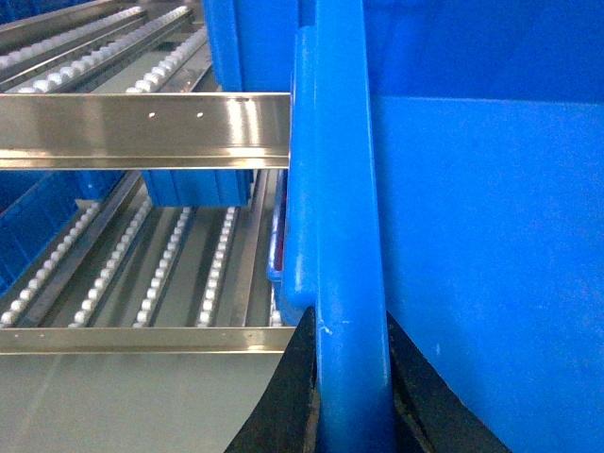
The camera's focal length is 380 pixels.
Question: Need depth of pixel [485, 382] from the camera. [centimeters]
Answer: The camera is 21.5 cm from pixel [485, 382].

Question: How far is it from pixel [85, 41] over to pixel [226, 13]? [centimeters]
Answer: Somewhere around 76.6 cm.

Question: how far away is pixel [226, 13] from the camera in this shot
[centimeters]
Answer: That's 36.6 cm.

Question: Pixel [85, 41] closer than 50 cm to the lens?
Answer: No.

Question: Could you estimate how far pixel [441, 361] is from the camera? [centimeters]
Answer: Looks like 22.0 cm.

Question: Determine whether pixel [42, 228] or pixel [535, 292] is closer to the camera.
Answer: Pixel [535, 292], it seems.

